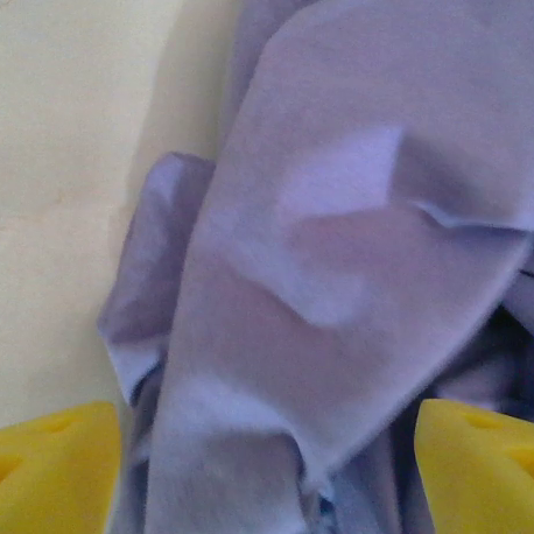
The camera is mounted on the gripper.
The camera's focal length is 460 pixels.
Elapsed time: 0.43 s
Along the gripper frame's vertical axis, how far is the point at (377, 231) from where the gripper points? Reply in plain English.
A correction of 2.4 centimeters up.

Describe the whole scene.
A close-up view shows soft, purplish fabric bunched up in folds, with darker shadowed areas at the right. A pale cream surface is visible at the left. Two yellow gripper fingers reach in from the lower corners.

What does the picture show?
A crumpled piece of purple fabric lies on a pale surface in front of two yellow gripper fingers.

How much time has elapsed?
The elapsed time is 0.43 s.

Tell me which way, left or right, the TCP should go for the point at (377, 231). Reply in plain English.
Right.

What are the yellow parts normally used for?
Gripping and picking up objects.

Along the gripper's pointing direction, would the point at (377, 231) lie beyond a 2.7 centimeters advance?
Yep.

